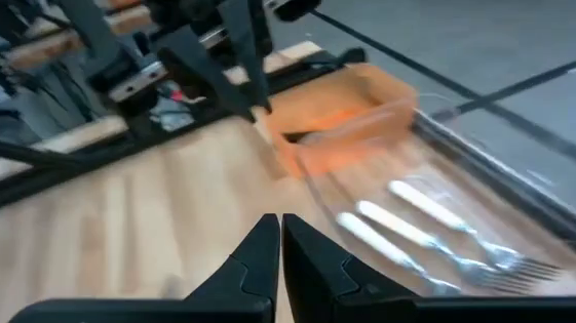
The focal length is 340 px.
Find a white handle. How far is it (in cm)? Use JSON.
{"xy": [350, 221], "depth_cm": 37.2}
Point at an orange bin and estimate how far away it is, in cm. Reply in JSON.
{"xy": [356, 103], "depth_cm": 54.4}
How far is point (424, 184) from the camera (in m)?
0.395
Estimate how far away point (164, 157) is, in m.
0.572
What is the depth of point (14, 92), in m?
1.605
